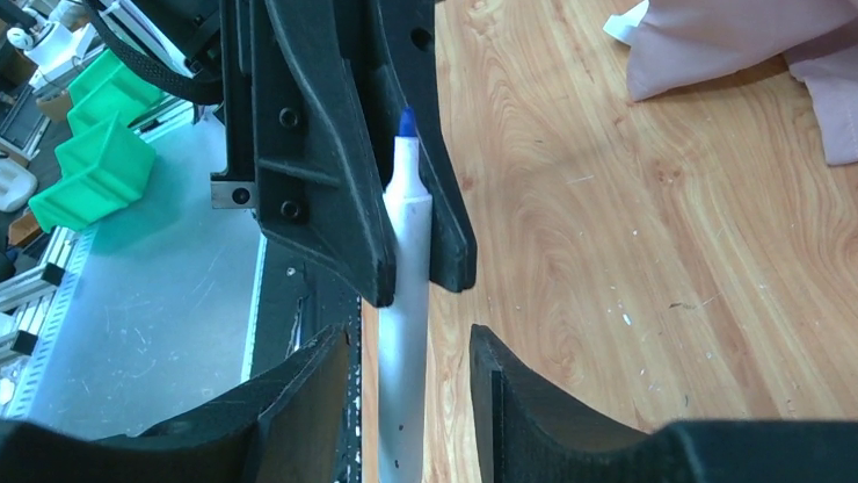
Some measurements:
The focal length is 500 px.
After the wrist spins the camera 360 degrees about its viewing axis, where does the pink cloth at 846,38 appear, left or right? Answer: right
To tow the pink cloth at 846,38 closer to the centre of the photo, which side of it should the rope be tied to, right or left? Answer: left
